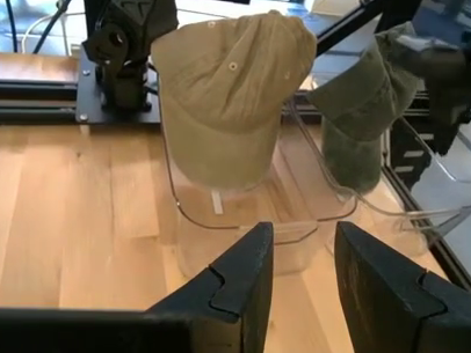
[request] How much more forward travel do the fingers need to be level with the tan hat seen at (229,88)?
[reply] Close to 0.314m.
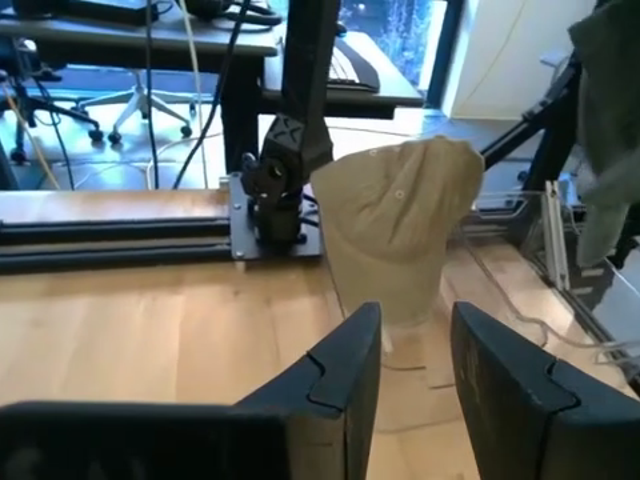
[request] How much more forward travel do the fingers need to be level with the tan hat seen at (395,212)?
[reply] Close to 0.331m.
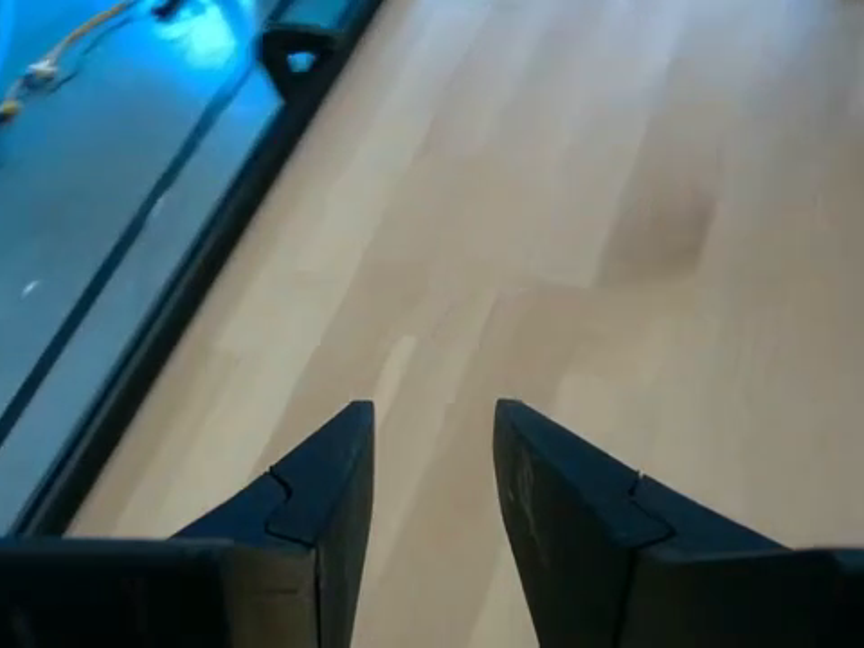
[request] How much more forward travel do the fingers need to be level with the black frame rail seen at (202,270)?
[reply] Close to 0.292m.
